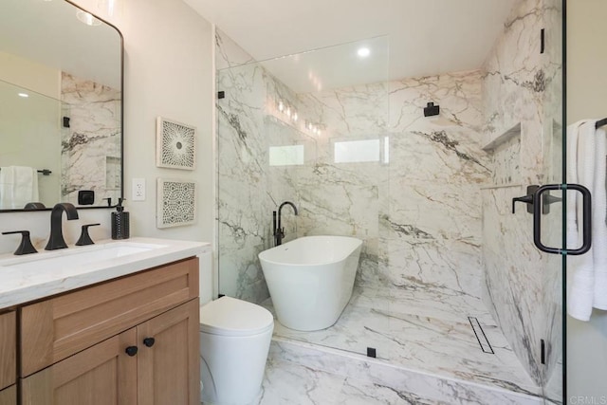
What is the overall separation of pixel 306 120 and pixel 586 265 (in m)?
2.61

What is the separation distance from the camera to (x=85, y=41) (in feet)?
4.26

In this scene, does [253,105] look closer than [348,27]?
No

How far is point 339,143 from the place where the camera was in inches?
113

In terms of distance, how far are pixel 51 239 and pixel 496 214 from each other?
2.94 m

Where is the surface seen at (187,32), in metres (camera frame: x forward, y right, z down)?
(1.85, -0.82, -1.20)

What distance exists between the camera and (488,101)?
2484mm

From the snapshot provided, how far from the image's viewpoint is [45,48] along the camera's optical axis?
116 centimetres

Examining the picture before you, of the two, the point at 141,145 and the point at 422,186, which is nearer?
the point at 141,145

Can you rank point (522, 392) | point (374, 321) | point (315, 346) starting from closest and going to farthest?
point (522, 392) → point (315, 346) → point (374, 321)

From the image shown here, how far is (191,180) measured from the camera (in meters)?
1.88

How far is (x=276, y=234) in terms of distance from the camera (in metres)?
2.83

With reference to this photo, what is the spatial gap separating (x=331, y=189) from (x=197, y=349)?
2068mm

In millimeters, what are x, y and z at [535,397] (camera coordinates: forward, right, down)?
(1410, 1250, 1053)

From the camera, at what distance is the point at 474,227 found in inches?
110

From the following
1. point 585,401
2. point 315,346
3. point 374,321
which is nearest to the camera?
point 585,401

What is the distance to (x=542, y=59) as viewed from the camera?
140 centimetres

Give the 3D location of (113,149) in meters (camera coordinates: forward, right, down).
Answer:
(1.40, -1.02, -0.28)

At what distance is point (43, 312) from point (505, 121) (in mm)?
2747

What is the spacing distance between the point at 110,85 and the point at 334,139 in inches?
80.9

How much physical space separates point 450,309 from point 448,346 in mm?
766

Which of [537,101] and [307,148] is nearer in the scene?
[537,101]

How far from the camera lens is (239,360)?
4.77 feet
